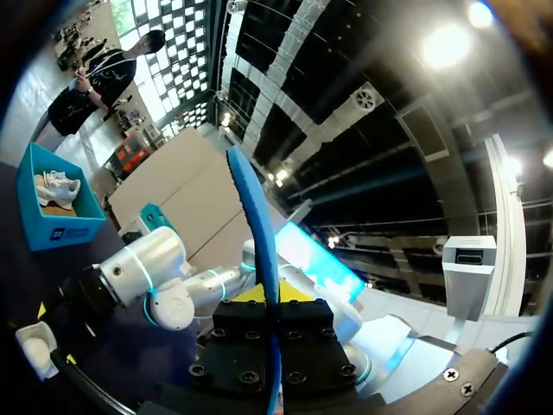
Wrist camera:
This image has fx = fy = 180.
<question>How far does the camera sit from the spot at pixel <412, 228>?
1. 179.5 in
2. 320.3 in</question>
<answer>1. 179.5 in</answer>
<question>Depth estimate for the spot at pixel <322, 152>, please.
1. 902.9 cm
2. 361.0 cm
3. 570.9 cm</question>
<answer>3. 570.9 cm</answer>
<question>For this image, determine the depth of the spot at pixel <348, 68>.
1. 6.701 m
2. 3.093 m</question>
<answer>2. 3.093 m</answer>
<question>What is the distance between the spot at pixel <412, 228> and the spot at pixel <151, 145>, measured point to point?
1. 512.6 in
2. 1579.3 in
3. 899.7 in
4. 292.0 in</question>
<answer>4. 292.0 in</answer>
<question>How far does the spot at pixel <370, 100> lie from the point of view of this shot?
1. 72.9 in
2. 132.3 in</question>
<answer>2. 132.3 in</answer>
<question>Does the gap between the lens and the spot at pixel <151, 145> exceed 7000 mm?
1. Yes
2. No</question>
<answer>2. No</answer>
